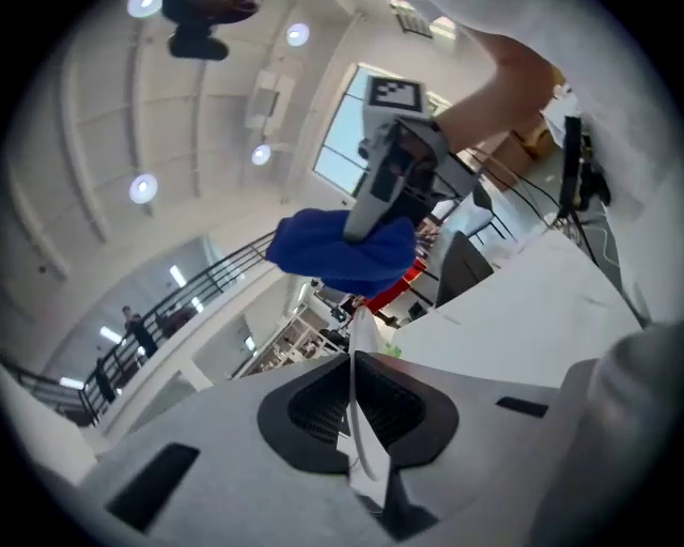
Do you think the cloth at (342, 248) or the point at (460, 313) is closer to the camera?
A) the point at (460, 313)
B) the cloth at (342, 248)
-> B
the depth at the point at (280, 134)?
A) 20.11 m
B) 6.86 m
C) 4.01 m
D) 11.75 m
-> C
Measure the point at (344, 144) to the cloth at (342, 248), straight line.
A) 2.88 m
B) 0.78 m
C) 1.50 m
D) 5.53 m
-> D
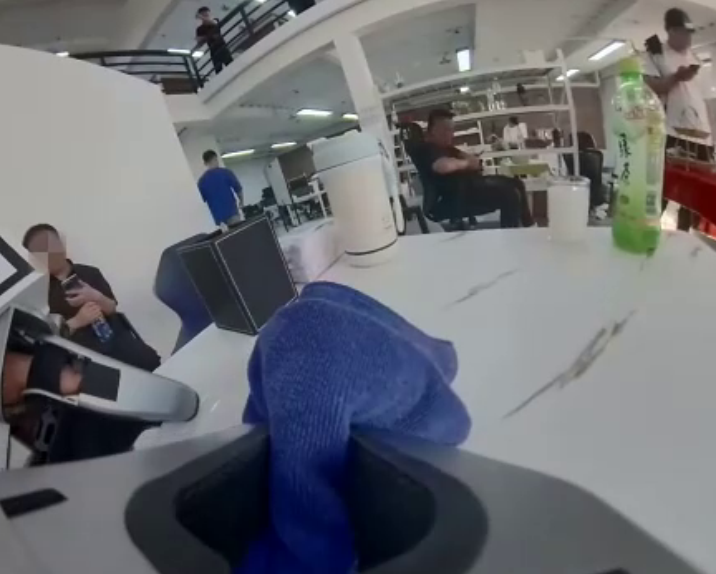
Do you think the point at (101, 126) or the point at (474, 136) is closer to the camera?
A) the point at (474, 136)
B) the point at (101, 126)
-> B
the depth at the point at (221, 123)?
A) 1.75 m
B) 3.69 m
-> B
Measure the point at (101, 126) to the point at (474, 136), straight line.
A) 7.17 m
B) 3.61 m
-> A
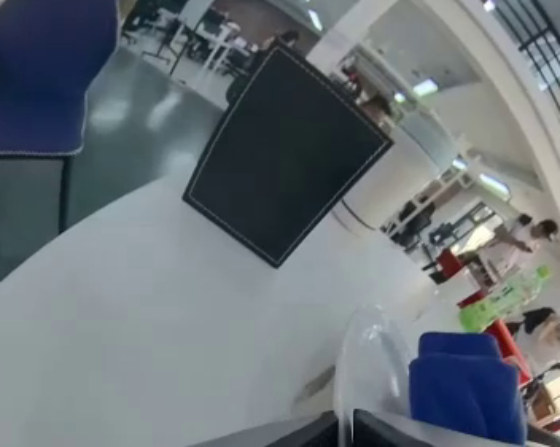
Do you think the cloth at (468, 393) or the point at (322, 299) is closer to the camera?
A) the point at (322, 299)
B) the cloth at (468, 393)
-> B
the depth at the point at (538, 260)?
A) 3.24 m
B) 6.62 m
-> A
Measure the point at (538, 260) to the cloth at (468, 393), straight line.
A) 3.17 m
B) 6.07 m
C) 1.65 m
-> B
